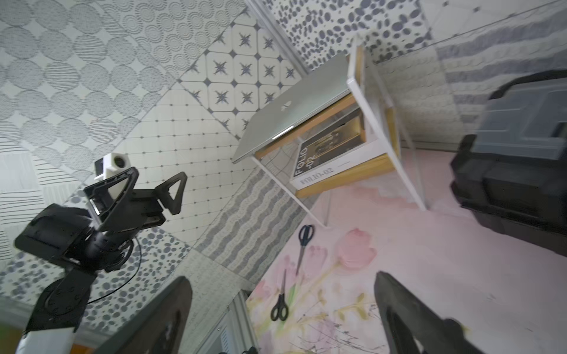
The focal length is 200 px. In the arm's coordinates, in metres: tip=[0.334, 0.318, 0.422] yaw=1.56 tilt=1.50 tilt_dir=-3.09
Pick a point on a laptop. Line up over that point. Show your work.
Laptop: pixel (319, 89)
Spot straight below the gripper: below the image
Offset right in the image ≈ 0.067 m
Offset up in the image ≈ 0.373 m
Image right, in the arm's axes = (cos(yaw), sin(yaw)) = (cos(1.56), sin(1.56)) = (0.011, 1.000)
Image up, in the arm's axes = (-sin(yaw), cos(yaw)) = (-1.000, 0.011)
Move = offset right * image right + offset up * image up = 0.067 * (0.011, 1.000) + 0.373 * (-1.000, 0.011) = (-0.372, 0.071) m
Target = tip + move = (0.334, 0.318) + (-0.372, 0.071) = (-0.038, 0.389) m
Distance to move = sqrt((-0.372)^2 + 0.071^2) = 0.379 m
Lined up before moving (within 0.02 m)? 0.379 >= 0.02, so no
